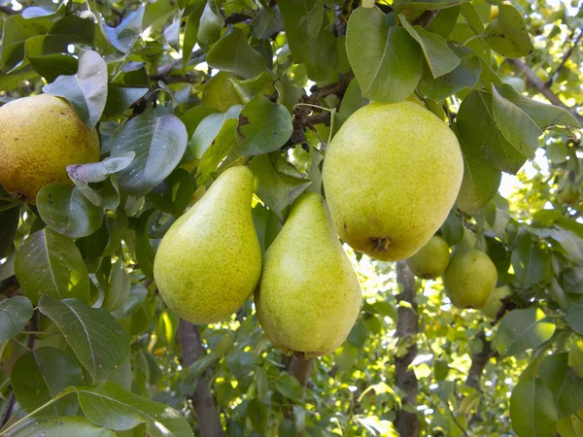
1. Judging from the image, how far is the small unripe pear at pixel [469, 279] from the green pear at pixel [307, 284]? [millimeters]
Just about 476mm.
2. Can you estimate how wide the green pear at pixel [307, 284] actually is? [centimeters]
It's about 6.3cm across.
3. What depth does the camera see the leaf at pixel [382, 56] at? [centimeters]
I'd say 50.0cm.
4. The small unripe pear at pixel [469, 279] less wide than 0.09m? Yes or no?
yes
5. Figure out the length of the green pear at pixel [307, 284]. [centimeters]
It's about 10.2cm long.
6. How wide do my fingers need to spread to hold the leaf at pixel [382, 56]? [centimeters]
I'd say 4.2cm.
